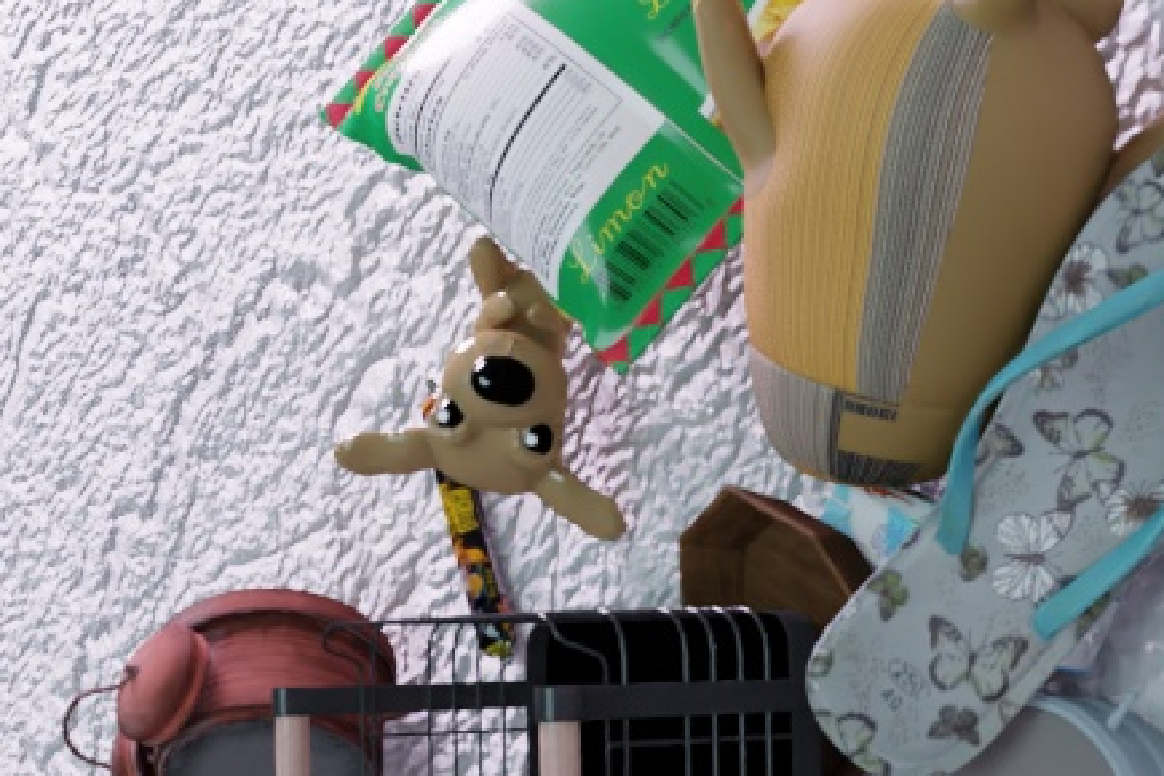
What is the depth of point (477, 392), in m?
1.046
